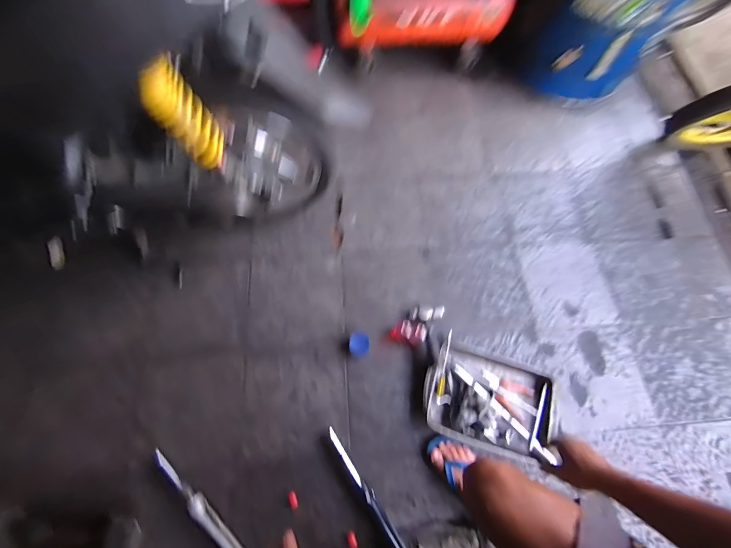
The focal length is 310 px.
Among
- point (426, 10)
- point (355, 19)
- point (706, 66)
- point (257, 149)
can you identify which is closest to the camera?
point (257, 149)

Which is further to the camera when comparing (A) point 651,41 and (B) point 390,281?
(A) point 651,41

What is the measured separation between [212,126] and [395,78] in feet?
2.887

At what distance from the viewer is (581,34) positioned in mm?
1107

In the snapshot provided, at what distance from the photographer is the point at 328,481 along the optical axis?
814 millimetres

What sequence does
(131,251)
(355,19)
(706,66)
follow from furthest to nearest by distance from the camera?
(706,66)
(355,19)
(131,251)

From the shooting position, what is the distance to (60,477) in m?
0.790

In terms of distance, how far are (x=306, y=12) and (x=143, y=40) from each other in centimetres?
61.0

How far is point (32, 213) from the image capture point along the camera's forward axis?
0.650 meters

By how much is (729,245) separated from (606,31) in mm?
859

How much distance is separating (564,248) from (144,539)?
1.443 meters

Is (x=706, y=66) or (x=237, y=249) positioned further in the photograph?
(x=706, y=66)

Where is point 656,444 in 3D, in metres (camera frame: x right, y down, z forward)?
(0.813, 0.477, 0.871)

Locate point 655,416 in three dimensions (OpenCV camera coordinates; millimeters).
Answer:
(832, 408, 896)

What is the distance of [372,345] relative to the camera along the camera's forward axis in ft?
3.074

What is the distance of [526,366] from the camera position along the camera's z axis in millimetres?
903

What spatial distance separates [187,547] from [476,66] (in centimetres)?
188.5

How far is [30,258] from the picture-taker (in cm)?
77.1

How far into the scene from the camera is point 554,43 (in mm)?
1171

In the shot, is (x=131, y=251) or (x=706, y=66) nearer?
(x=131, y=251)

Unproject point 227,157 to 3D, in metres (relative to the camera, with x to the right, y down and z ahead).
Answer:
(-0.312, -0.264, 0.706)

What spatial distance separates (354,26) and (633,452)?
1.563 metres

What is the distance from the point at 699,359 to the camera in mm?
941
